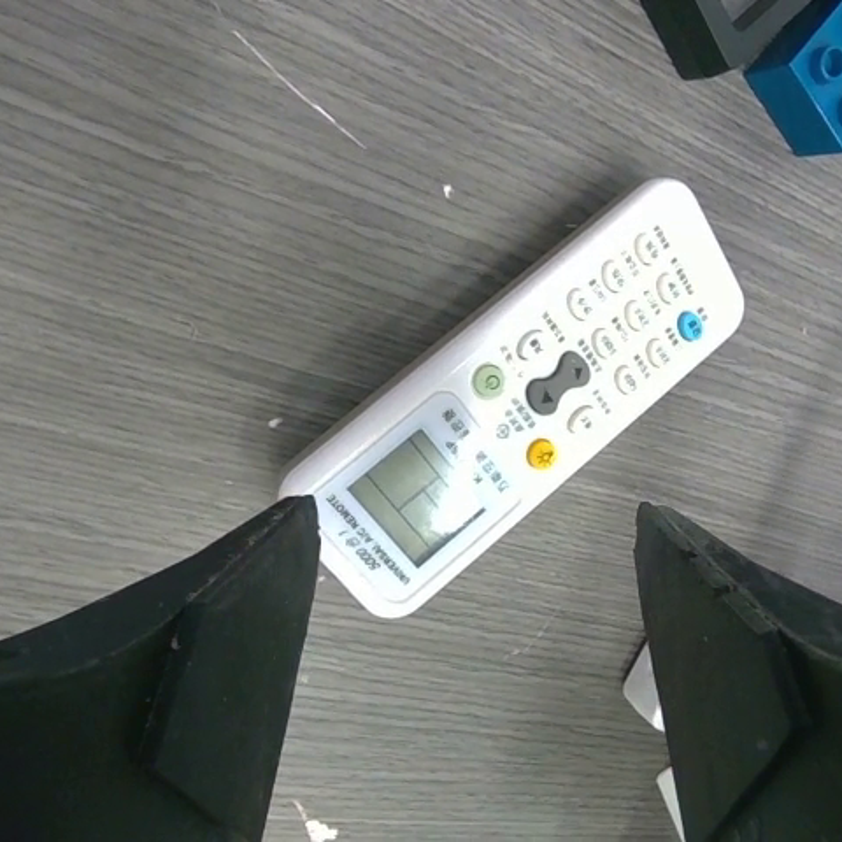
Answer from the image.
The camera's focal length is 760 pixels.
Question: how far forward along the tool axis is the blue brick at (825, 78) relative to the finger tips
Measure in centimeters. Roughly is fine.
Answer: Close to 12 centimeters.

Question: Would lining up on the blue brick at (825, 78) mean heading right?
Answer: yes

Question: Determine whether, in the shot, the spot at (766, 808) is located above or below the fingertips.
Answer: In the shot, the spot at (766, 808) is below the fingertips.

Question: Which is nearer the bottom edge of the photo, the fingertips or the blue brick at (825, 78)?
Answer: The fingertips are closer to the bottom edge than the blue brick at (825, 78).

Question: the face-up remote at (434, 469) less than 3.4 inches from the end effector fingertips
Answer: yes

